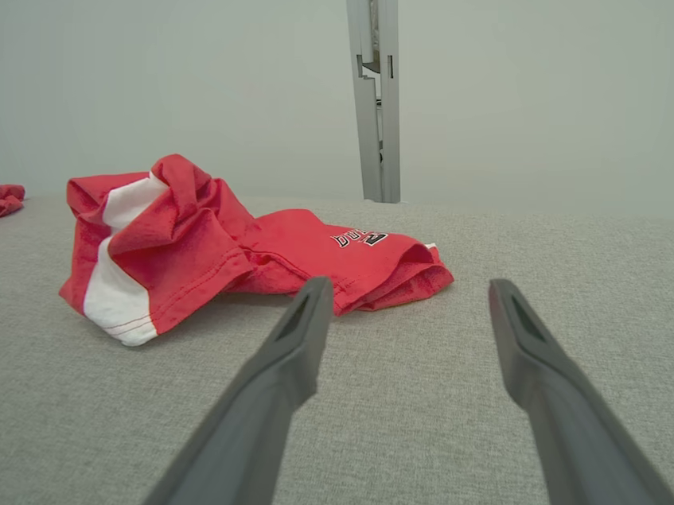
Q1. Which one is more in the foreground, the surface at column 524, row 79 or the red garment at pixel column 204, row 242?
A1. the red garment at pixel column 204, row 242

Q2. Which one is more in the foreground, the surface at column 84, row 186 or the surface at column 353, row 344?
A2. the surface at column 353, row 344

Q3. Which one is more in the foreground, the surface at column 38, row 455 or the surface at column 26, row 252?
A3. the surface at column 38, row 455

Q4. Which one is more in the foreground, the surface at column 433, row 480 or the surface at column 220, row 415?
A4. the surface at column 220, row 415

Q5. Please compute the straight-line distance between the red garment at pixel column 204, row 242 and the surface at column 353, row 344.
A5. about 11.9 cm

